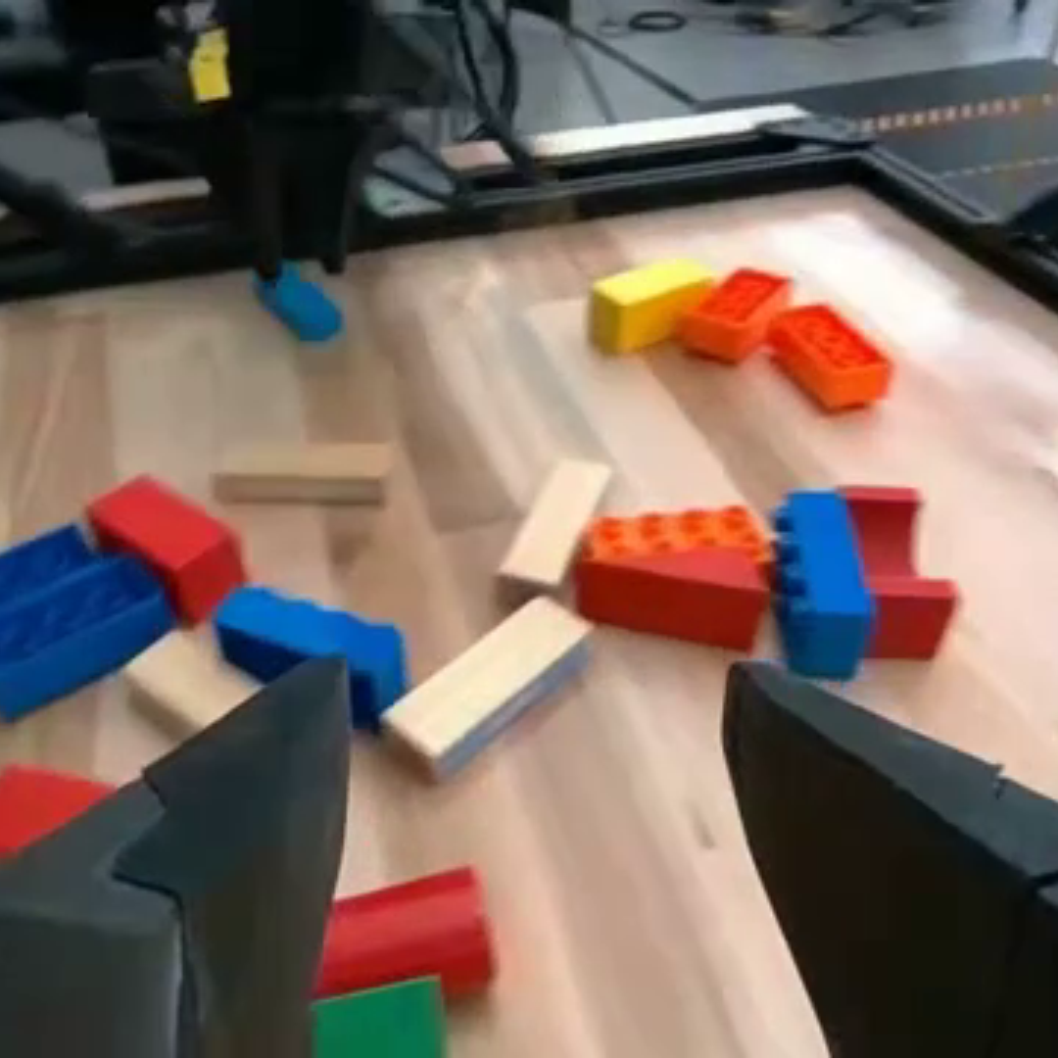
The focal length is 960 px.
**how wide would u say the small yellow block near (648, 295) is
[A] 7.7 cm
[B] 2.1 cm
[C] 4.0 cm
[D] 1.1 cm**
C

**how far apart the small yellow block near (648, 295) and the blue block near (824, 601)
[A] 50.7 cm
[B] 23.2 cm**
B

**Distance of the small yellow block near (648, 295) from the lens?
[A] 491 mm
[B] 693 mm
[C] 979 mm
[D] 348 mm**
A

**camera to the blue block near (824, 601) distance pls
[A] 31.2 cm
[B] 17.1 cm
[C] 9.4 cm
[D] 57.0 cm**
A

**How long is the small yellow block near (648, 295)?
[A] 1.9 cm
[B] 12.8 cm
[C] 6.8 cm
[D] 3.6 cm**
C

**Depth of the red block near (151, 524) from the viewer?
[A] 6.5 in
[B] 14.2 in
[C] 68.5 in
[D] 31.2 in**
B

